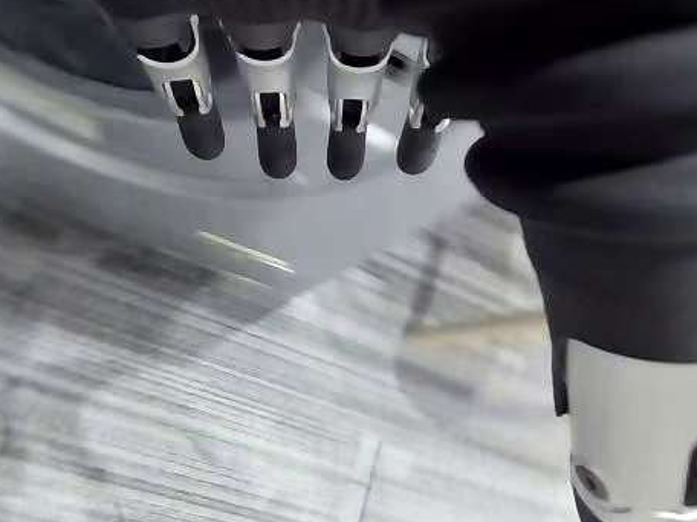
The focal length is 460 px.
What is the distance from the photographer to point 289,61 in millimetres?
132

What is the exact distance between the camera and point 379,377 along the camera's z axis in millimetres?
613

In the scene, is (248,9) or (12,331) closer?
(248,9)

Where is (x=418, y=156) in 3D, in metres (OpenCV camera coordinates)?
(0.023, -0.035, 0.150)

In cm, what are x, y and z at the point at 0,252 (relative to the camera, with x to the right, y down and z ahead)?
(-36.8, -1.0, 51.0)

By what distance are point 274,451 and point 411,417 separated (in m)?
0.181

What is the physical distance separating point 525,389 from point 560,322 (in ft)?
2.168

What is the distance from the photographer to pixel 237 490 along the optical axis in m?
0.540

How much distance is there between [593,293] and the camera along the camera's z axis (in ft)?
0.237

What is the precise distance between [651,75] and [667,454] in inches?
2.77

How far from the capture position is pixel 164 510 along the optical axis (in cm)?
51.5

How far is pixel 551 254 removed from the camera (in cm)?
7.5

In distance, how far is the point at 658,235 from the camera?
5.8 centimetres

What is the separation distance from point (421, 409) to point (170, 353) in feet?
1.062

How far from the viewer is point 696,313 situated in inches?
2.56

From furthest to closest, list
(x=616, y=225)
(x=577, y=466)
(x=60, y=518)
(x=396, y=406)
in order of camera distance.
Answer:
(x=396, y=406) → (x=60, y=518) → (x=577, y=466) → (x=616, y=225)

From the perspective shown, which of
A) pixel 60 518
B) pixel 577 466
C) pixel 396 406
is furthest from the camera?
pixel 396 406

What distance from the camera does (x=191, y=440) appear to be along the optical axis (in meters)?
0.533

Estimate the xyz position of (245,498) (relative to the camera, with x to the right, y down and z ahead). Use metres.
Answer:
(-0.114, 0.265, 0.542)

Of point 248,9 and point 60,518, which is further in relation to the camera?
point 60,518

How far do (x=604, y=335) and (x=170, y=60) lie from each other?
0.121 metres

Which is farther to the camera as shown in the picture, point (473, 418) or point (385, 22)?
point (473, 418)

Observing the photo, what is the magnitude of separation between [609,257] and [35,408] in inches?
22.76
